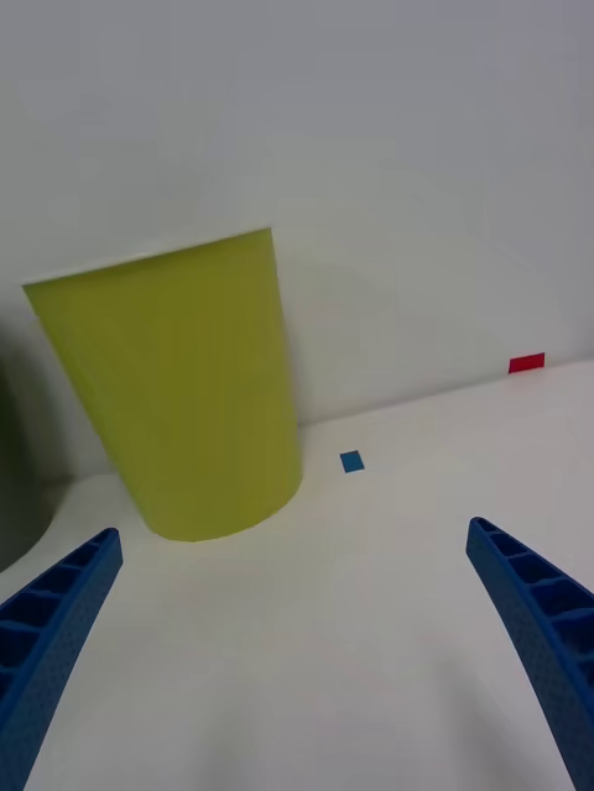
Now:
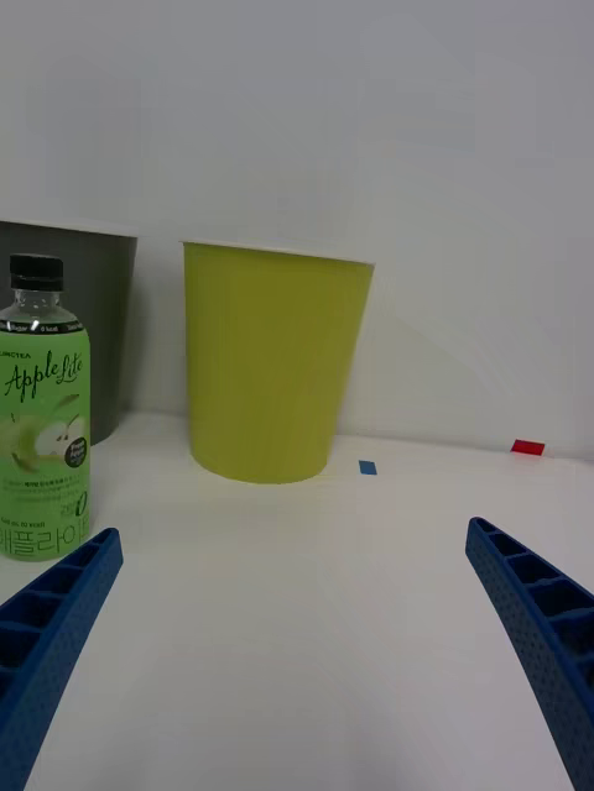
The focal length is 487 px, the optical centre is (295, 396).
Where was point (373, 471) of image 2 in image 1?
[358, 463]
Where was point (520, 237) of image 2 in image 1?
[438, 128]
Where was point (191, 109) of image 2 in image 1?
out of view
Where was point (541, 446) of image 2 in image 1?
[541, 357]
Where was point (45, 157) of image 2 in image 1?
out of view
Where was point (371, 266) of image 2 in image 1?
[268, 230]
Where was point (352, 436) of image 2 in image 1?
[325, 422]
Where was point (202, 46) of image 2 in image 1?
out of view
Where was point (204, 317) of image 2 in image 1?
[82, 370]
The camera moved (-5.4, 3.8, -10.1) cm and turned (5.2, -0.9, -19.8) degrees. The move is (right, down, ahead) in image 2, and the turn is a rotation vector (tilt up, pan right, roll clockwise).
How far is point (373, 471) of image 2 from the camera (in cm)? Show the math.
Match in image 1: (358, 463)
Lens distortion: small
Corrected for the turn = (358, 463) rotated by (-5.2, 0.9, 19.8) degrees = (332, 527)
Disparity in y = 527 - 471 = 56 px
Pixels from centre = 527 - 396 = 131 px
Depth = (focal length · move down - pixels from centre · move ahead) / disparity = (487 · 3.8 - 131 · (-10.1)) / 56 = (1850.6 - (-1323.1)) / 56 = 3173.7 / 56 = 56.7 cm
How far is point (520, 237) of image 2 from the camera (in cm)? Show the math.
Match in image 1: (438, 128)
Lens distortion: small
Corrected for the turn = (438, 128) rotated by (-5.2, 0.9, 19.8) degrees = (513, 243)
Disparity in x = 513 - 520 = -7 px, too small to triangulate
Depth by eye ≈ 58.1 cm
